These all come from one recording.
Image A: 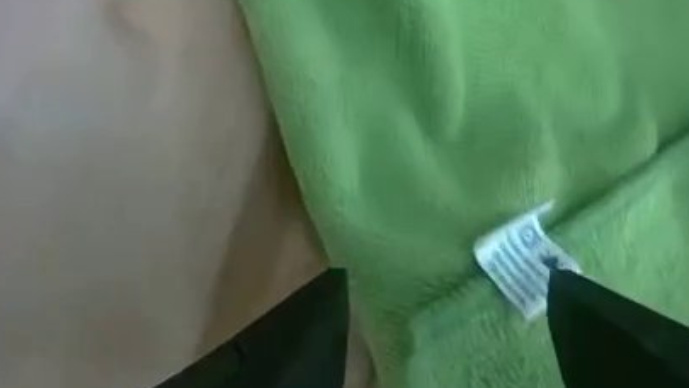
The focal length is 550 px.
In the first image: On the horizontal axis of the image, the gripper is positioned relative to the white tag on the left.
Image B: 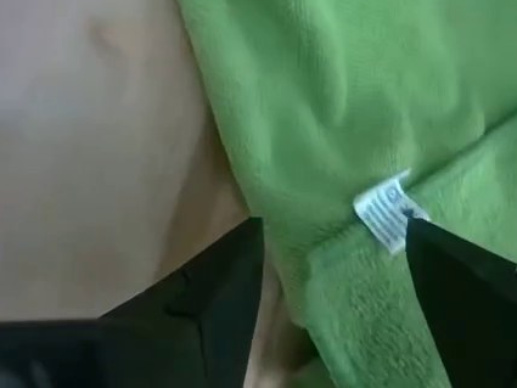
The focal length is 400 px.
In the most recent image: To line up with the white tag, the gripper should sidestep right.
